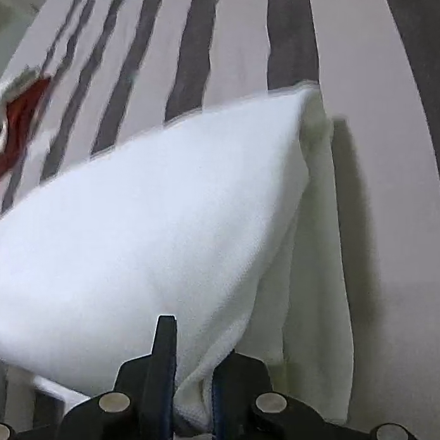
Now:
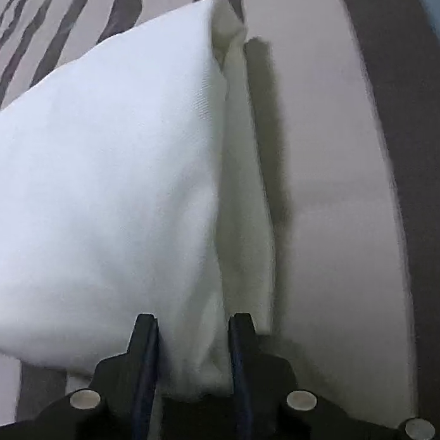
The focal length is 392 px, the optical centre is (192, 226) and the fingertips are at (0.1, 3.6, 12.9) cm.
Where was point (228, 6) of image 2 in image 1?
[318, 99]
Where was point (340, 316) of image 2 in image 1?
[406, 408]
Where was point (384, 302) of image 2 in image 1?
out of view
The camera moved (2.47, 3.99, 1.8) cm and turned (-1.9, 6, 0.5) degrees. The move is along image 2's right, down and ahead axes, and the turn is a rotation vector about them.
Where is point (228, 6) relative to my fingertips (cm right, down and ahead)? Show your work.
In image 1: (318, 99)
Lens distortion: too large to triangulate
Estimated depth ~ 17.9 cm
Right of the camera ~ 1.8 cm
Down from the camera ~ -11.4 cm
Offset = (right, down, depth) - fingertips = (1.8, -11.4, 17.9) - (0.1, 3.6, 12.9) = (1.7, -15.0, 5.0) cm
Is that point where the fingertips would close? no
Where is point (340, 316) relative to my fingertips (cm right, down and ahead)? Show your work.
In image 1: (406, 408)
Lens distortion: too large to triangulate
Estimated depth ~ 13.1 cm
Right of the camera ~ 5.3 cm
Down from the camera ~ 3.2 cm
Offset = (right, down, depth) - fingertips = (5.3, 3.2, 13.1) - (0.1, 3.6, 12.9) = (5.2, -0.4, 0.2) cm
Is that point where the fingertips would close? no
